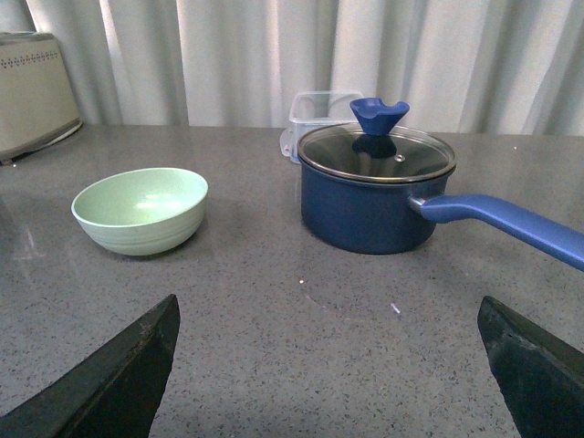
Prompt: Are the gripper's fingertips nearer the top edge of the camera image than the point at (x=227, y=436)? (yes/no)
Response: yes

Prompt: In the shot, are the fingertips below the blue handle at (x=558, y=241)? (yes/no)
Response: yes

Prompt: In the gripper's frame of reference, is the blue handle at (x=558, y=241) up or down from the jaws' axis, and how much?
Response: down 5.9 cm

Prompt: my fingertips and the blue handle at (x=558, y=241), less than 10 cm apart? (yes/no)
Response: no

